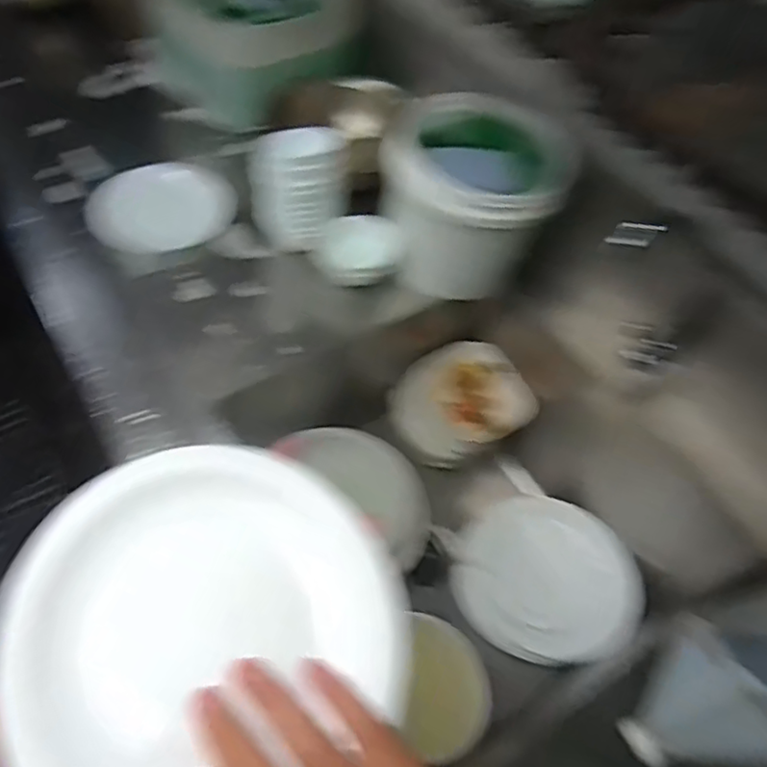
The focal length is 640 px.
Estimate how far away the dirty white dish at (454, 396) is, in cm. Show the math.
Endpoints: (399, 437), (514, 366)
Actual span ~ 21.9 cm
Span in pixels = sqrt((514 - 399)**2 + (437 - 366)**2) = 135 px
Distance = focal length * actual span / span in pixels = 640 * 21.9 / 135 = 103.8 cm
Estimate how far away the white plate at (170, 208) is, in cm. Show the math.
Endpoints: (86, 223), (235, 194)
Actual span ~ 23.1 cm
Span in pixels = sqrt((235 - 86)**2 + (223 - 194)**2) = 152 px
Distance = focal length * actual span / span in pixels = 640 * 23.1 / 152 = 97.3 cm
